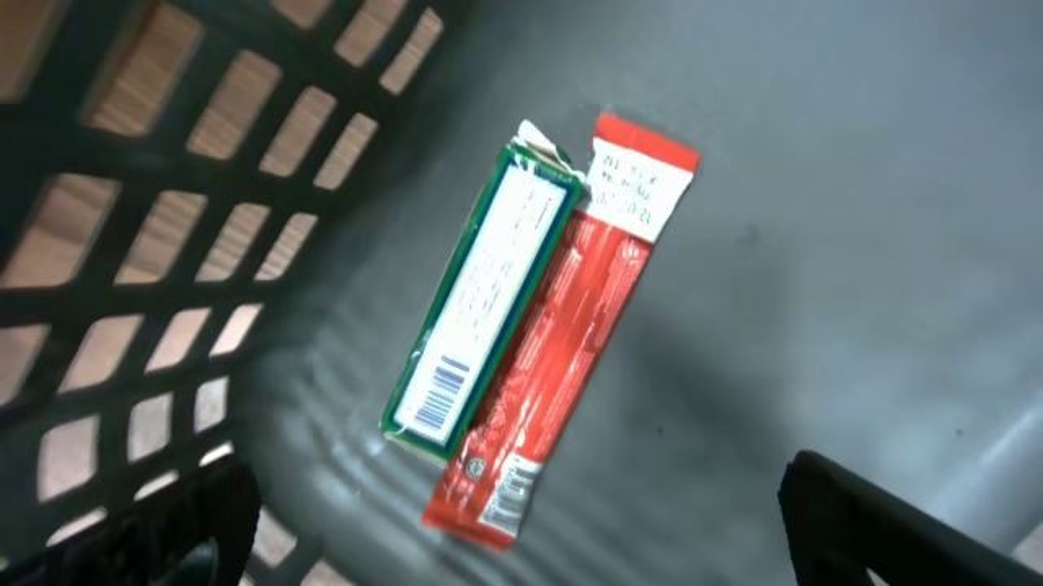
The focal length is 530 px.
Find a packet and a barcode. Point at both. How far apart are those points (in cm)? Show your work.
Packet: pixel (642, 170), depth ≈ 16.9 cm
Barcode: pixel (506, 510), depth ≈ 19.0 cm
Gap in the image plane ≈ 12.6 cm
Depth gap = 19.0 - 16.9 = 2.1 cm
Distance = √(gap in the image plane² + depth gap²) = √(12.6² + 2.1²) = 12.8 cm
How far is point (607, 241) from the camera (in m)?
0.17
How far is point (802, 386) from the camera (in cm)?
17.5
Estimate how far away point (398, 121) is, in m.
0.17
